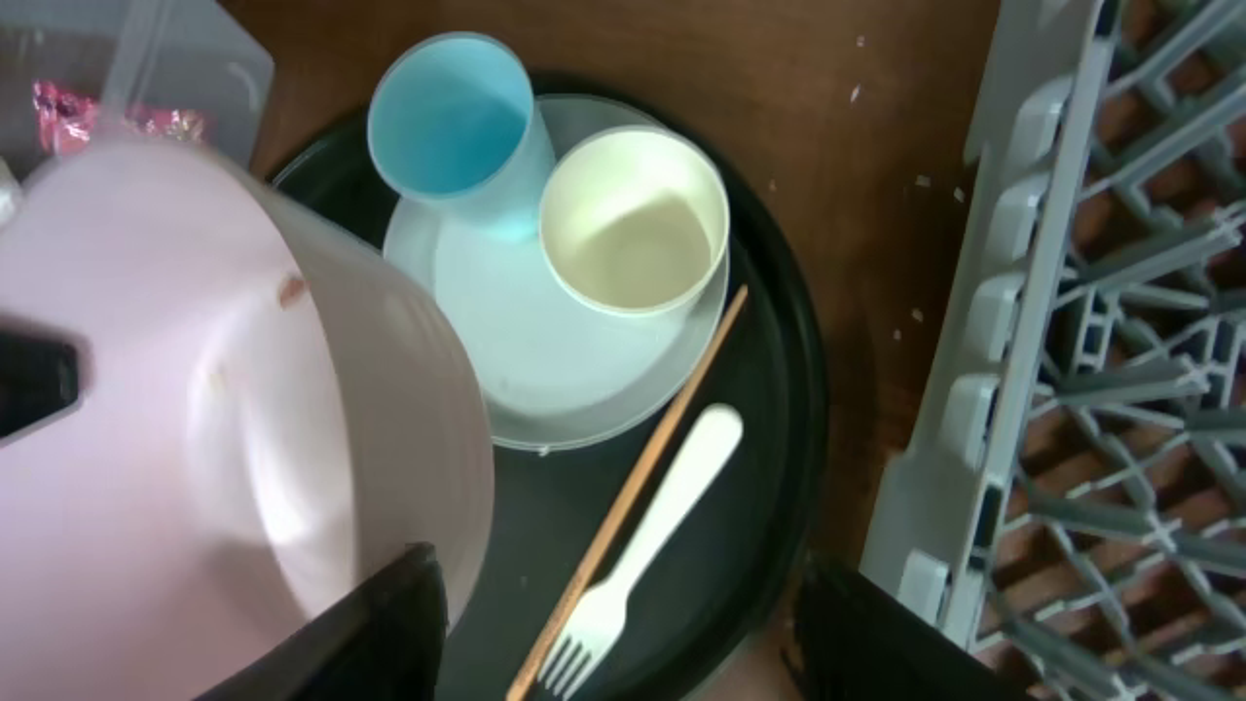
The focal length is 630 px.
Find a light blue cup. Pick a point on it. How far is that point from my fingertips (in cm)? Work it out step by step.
Where the fingertips would meet: at (616, 580), depth ~ 9.5 cm
Light blue cup: at (460, 148), depth ~ 32.5 cm
Ahead = object depth - fingertip depth = 32.5 - 9.5 = 23.0 cm
Right of the fingertips ~ -8.1 cm
Down from the fingertips ~ -13.8 cm
Distance = sqrt(ahead**2 + right**2 + down**2) = sqrt(23.0**2 + (-8.1)**2 + (-13.8)**2) = 28.0 cm
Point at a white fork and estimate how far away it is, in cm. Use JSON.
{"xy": [590, 633], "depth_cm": 30.8}
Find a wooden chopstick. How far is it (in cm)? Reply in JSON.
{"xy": [659, 439], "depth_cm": 32.0}
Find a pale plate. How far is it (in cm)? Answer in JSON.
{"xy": [581, 368], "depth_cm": 33.6}
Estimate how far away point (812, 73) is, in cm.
34.7
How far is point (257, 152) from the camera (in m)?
0.399
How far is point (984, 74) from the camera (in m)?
0.330
